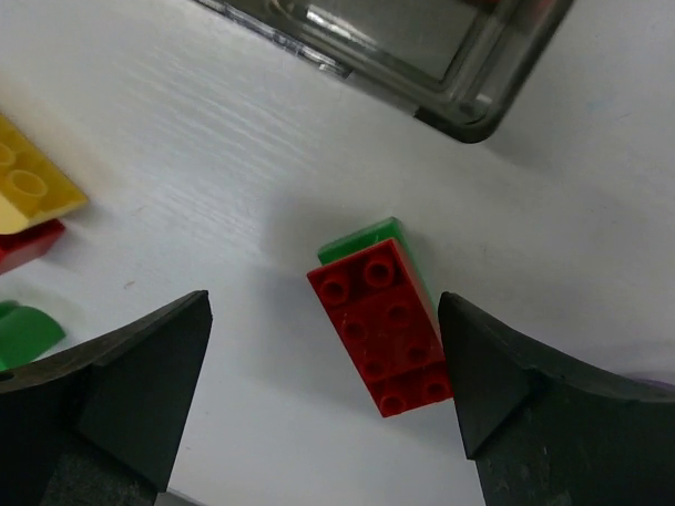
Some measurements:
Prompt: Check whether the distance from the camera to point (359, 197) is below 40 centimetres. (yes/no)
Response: Yes

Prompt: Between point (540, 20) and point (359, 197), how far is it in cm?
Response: Looks like 9 centimetres.

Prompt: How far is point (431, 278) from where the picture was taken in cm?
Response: Close to 17 centimetres.

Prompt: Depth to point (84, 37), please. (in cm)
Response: Its depth is about 16 centimetres.

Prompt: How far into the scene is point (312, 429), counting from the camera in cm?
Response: Estimated at 21 centimetres.

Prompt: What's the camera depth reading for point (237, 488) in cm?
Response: I'd say 23 centimetres.

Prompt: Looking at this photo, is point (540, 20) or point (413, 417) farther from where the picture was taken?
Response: Point (413, 417) sits farther back.

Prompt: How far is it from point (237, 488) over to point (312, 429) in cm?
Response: It's about 6 centimetres.

